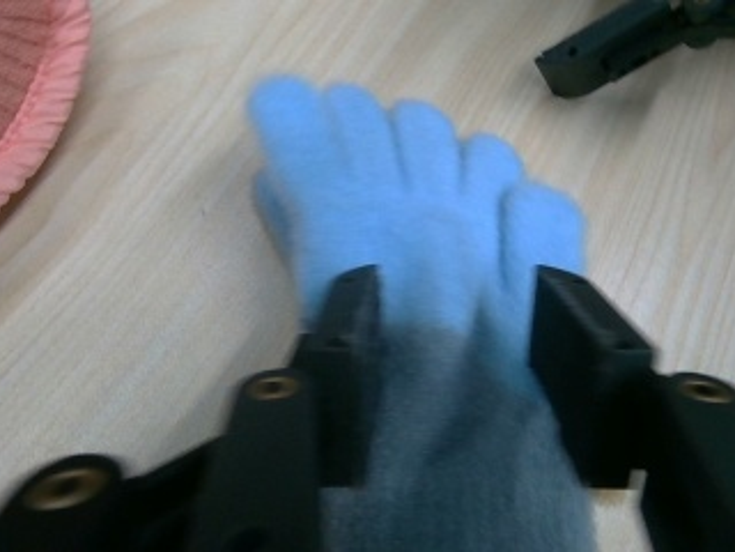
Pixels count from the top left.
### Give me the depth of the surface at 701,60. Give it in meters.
The depth is 0.188 m.

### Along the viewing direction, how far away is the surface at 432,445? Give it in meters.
0.091 m or so.

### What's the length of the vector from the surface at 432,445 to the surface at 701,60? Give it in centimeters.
About 19.6 cm.

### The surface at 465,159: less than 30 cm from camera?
yes

